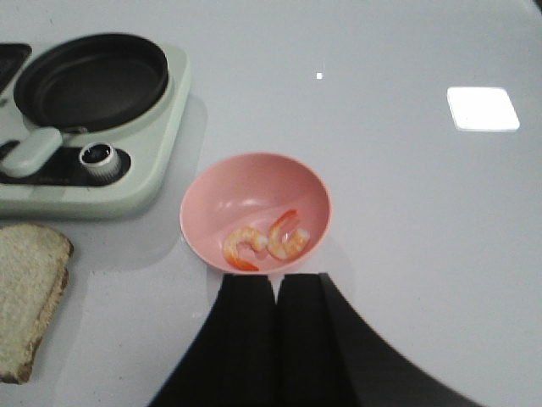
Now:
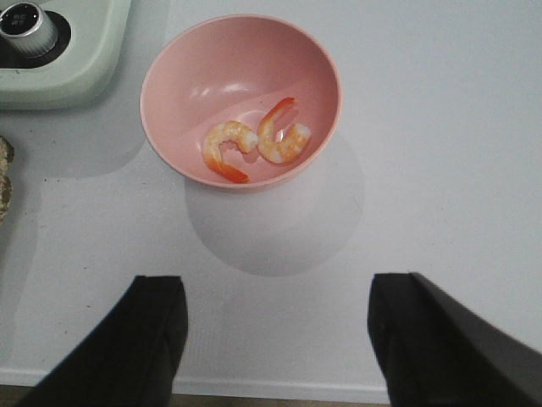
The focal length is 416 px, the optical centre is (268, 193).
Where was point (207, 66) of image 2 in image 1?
[230, 186]
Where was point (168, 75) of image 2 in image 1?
[201, 191]
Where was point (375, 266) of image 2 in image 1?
hidden
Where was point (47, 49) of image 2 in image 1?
[112, 174]
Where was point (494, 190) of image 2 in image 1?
[460, 287]
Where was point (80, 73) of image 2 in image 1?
[136, 189]
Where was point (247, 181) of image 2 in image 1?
[258, 270]
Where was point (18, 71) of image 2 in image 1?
[88, 189]
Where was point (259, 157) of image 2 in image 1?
[268, 255]
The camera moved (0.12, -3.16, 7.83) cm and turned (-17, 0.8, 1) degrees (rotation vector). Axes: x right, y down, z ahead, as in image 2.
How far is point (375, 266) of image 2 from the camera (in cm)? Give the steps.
Match in image 1: hidden, so can't triangulate
Depth: about 29.4 cm
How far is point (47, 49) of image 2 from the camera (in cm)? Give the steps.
Match in image 1: (112, 174)
Lens distortion: small
Without the rotation = (112, 174) rotated by (17, -0.8, -1) degrees = (94, 47)
Shift in x = 94 - 47 = 47 px
Pixels from centre = 94 - 268 = -174 px
Depth = (focal length * move right - pixels from centre * move ahead) / shift = (416 * 0.12 - (-174) * 7.83) / 47 = (49.92 - (-1362.42)) / 47 = 1412.34 / 47 = 30.0 cm
